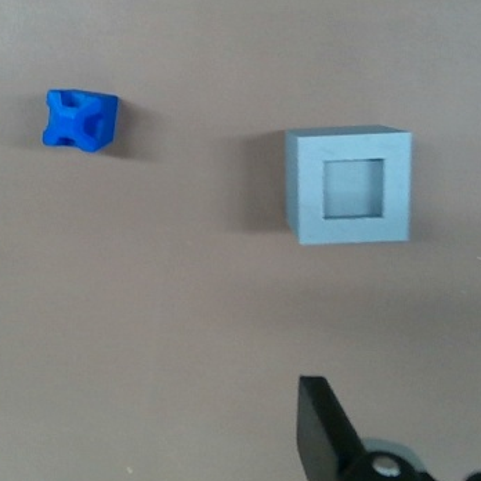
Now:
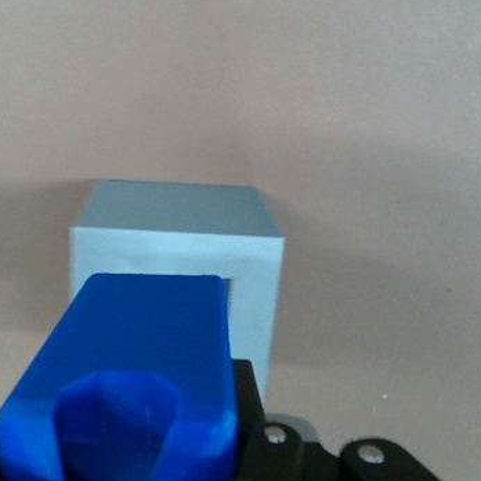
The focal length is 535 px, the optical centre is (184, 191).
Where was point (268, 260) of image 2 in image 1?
[404, 145]
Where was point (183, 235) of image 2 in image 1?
[356, 136]
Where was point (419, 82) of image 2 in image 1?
[473, 49]
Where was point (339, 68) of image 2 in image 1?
[423, 47]
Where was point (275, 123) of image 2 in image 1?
[388, 84]
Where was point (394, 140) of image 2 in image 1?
[462, 86]
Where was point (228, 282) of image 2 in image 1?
[383, 161]
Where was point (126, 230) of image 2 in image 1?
[326, 136]
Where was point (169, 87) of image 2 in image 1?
[324, 70]
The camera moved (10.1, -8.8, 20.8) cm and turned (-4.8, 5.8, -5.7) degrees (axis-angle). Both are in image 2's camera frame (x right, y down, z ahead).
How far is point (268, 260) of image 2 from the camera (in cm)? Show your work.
Same point in image 1: (404, 145)
Lens distortion: small
Without the rotation = (404, 145) rotated by (4.8, -5.8, 5.7) degrees = (350, 121)
Disparity in y = 121 − 260 = -139 px
Pixels from centre = 121 − 191 = -70 px
Depth = (focal length × move down − pixels from centre × move ahead) ÷ disparity = (535 × (-8.8) − (-70) × 20.8) ÷ (-139) = (-4708 − (-1456)) ÷ (-139) = -3252 ÷ (-139) = 23.4 cm
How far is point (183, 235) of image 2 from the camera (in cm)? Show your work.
Same point in image 1: (356, 136)
Lens distortion: small
Without the rotation = (356, 136) rotated by (4.8, -5.8, 5.7) degrees = (306, 107)
Disparity in y = 107 − 235 = -128 px
Pixels from centre = 107 − 191 = -84 px
Depth = (focal length × move down − pixels from centre × move ahead) ÷ disparity = (535 × (-8.8) − (-84) × 20.8) ÷ (-128) = (-4708 − (-1747.2)) ÷ (-128) = -2960.8 ÷ (-128) = 23.1 cm
